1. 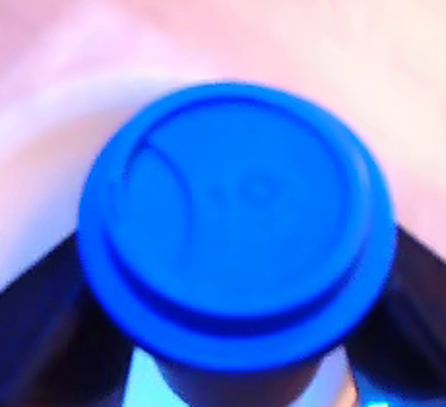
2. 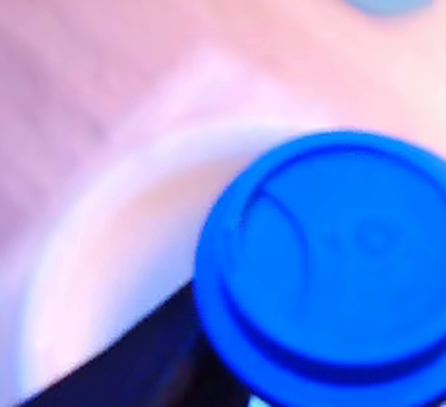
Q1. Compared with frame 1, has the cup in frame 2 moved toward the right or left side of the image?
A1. right

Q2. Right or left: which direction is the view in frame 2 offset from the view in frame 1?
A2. left

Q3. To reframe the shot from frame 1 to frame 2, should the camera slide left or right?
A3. left

